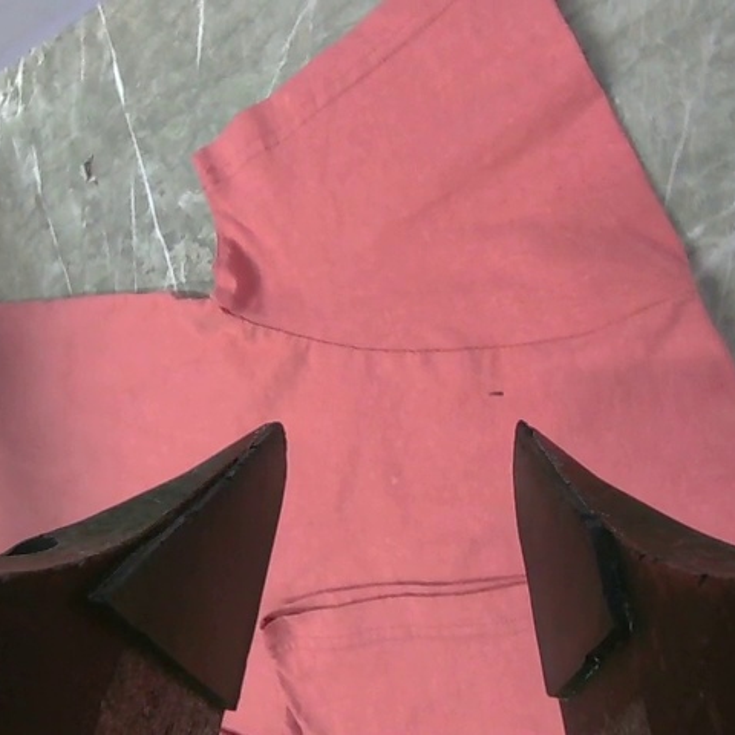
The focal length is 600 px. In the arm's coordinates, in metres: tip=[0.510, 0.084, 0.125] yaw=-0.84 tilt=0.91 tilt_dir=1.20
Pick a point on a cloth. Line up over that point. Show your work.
Cloth: at (452, 264)
Where the gripper would land: (543, 389)
Gap right in the image ≈ -0.040 m
Gap up in the image ≈ 0.052 m
Image right, in the arm's axes = (cos(yaw), sin(yaw)) = (cos(-0.84), sin(-0.84)) = (0.667, -0.745)
Image up, in the arm's axes = (-sin(yaw), cos(yaw)) = (0.745, 0.667)
Move = gap right · image right + gap up · image up = -0.040 · (0.667, -0.745) + 0.052 · (0.745, 0.667) = (0.012, 0.064) m
Goal = tip + move = (0.510, 0.084) + (0.012, 0.064) = (0.522, 0.148) m
Distance to move = √(0.012² + 0.064²) = 0.065 m
Lined up before moving (within 0.02 m)? 0.065 ≥ 0.02, so no
